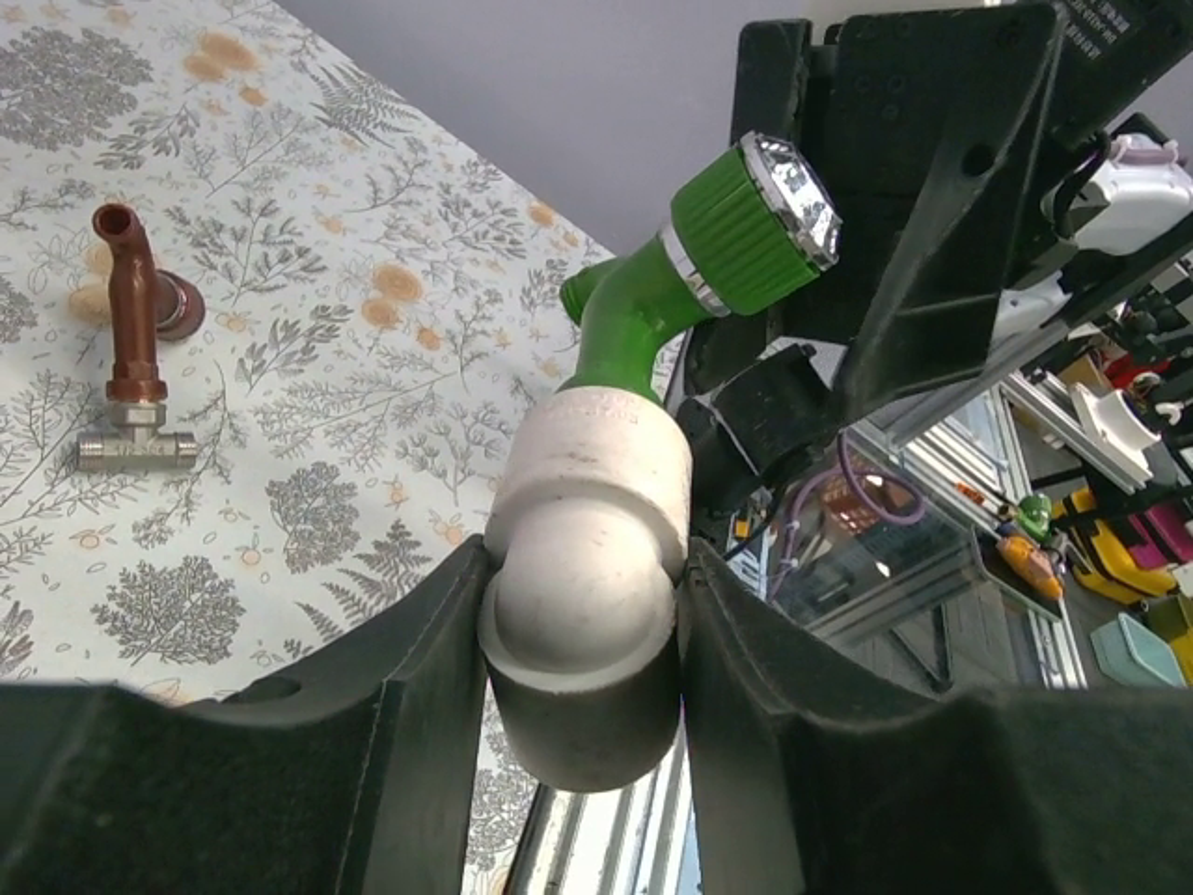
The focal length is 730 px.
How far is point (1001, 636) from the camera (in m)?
0.77
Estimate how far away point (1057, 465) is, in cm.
183.1
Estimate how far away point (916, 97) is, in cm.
20.9
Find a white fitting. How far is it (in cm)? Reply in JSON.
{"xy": [586, 536], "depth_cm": 11.4}
